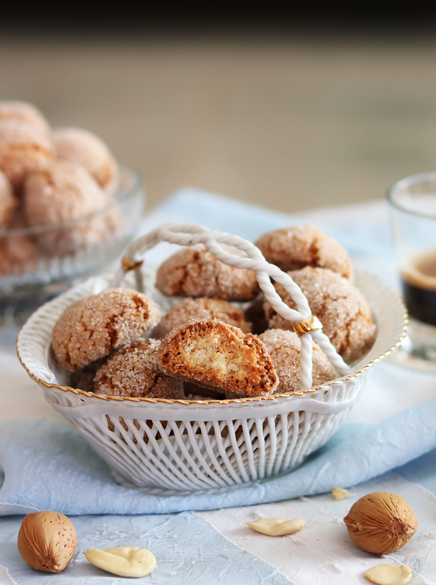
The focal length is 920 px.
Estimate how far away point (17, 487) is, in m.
0.40
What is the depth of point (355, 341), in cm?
42.1
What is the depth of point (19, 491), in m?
0.40
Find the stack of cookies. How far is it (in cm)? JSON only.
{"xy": [216, 326], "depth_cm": 37.4}
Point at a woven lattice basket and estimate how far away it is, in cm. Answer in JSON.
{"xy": [210, 426], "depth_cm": 37.2}
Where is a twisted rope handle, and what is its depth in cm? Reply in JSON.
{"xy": [249, 264], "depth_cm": 38.8}
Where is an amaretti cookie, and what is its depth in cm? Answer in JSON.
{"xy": [218, 358], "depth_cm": 36.8}
